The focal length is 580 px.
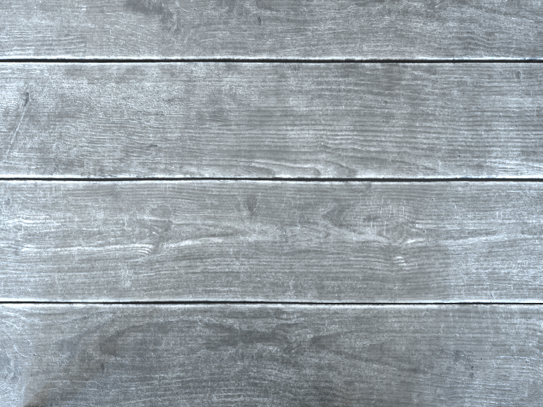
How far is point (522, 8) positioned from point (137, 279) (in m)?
0.69

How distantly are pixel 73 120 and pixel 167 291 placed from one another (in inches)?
11.1

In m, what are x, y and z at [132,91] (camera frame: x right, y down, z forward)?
(-0.20, -0.16, 0.84)

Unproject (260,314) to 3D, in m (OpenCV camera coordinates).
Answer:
(-0.02, 0.15, 0.84)

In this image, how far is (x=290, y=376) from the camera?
0.84 m

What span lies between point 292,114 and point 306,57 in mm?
87

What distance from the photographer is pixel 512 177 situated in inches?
32.8

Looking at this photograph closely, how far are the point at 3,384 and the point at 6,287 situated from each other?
0.43 ft

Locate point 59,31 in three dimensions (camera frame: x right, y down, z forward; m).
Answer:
(-0.31, -0.25, 0.85)

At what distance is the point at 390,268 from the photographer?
2.74 feet

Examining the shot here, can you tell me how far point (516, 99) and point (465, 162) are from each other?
121 mm

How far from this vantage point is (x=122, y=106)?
84 cm

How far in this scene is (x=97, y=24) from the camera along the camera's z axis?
0.84m

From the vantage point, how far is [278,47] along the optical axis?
0.84 m

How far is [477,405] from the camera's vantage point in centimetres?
83

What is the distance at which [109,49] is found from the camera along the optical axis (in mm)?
844

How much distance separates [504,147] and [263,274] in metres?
0.39

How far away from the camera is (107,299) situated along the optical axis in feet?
2.77
